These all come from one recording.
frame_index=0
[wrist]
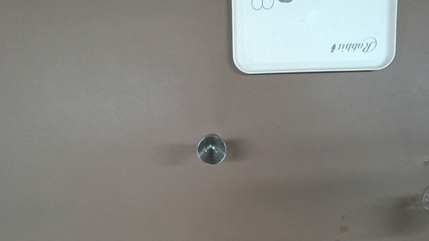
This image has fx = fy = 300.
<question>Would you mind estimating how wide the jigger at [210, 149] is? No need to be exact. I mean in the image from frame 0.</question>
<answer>58 millimetres</answer>
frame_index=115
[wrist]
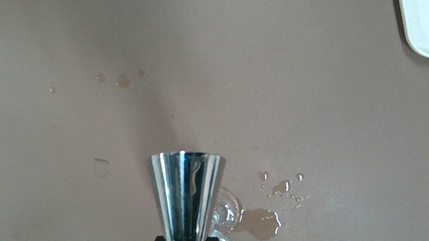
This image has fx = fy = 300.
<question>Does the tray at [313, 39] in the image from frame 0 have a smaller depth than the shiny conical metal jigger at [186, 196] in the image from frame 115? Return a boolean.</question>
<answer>False</answer>
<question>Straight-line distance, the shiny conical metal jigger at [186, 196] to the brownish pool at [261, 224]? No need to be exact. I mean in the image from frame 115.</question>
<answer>278 millimetres</answer>
